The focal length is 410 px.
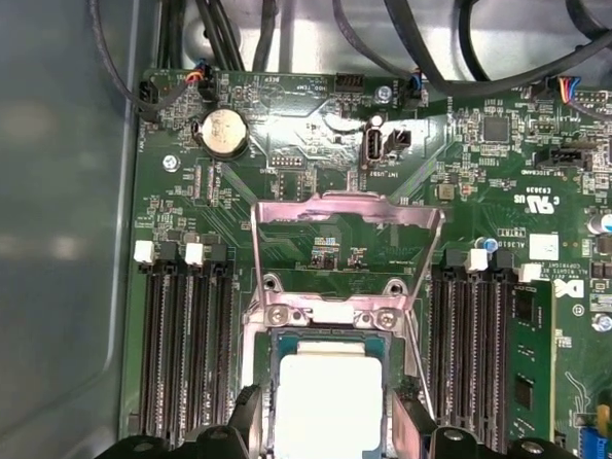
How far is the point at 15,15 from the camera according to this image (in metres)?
0.109

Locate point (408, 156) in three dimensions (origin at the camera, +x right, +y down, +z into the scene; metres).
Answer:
(0.047, -0.033, 0.186)

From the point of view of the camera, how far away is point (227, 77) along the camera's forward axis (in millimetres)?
188

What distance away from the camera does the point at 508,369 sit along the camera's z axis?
0.568 ft

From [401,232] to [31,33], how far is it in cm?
15.1

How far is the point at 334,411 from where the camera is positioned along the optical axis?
170mm

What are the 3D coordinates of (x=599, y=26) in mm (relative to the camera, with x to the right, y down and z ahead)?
(129, -89, 179)

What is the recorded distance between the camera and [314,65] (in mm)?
203

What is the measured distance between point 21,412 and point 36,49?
10.6 cm

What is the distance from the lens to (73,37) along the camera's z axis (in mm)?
137

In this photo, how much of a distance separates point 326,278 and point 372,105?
0.082 meters

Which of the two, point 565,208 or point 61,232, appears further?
point 565,208

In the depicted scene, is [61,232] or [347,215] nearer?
[61,232]

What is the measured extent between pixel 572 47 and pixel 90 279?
0.248m

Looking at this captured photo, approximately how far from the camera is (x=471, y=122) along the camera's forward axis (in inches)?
7.39

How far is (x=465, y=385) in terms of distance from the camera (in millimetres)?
176

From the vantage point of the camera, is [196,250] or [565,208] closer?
[196,250]
